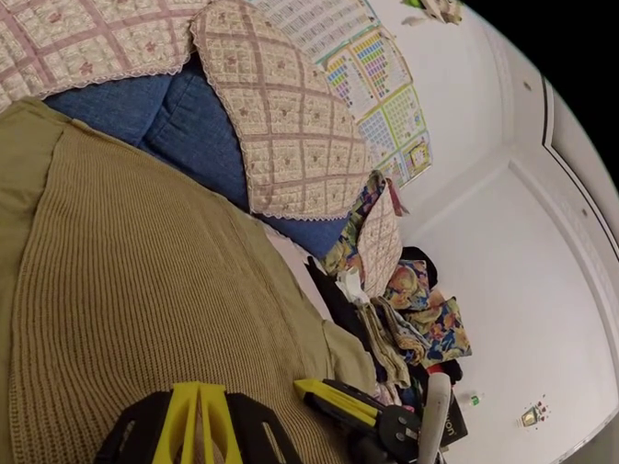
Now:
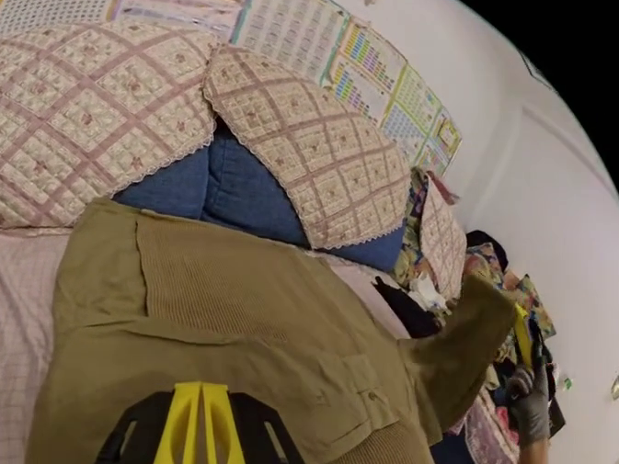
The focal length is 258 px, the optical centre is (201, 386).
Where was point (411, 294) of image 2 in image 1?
[338, 284]
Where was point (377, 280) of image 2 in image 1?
[309, 260]
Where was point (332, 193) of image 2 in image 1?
[287, 161]
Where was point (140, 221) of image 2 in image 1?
[67, 132]
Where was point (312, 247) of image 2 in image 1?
[250, 210]
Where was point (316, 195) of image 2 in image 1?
[271, 157]
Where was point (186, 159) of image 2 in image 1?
[142, 79]
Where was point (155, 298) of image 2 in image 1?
[53, 204]
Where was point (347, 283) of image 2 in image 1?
[280, 253]
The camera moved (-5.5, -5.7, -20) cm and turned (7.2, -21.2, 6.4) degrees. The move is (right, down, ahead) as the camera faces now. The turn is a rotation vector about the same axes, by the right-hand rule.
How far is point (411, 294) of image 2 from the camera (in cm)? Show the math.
Match in image 1: (338, 284)
Lens distortion: too large to triangulate
Depth ≈ 212.7 cm
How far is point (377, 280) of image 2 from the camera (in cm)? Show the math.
Match in image 1: (309, 260)
Lens distortion: too large to triangulate
Depth ≈ 180.7 cm
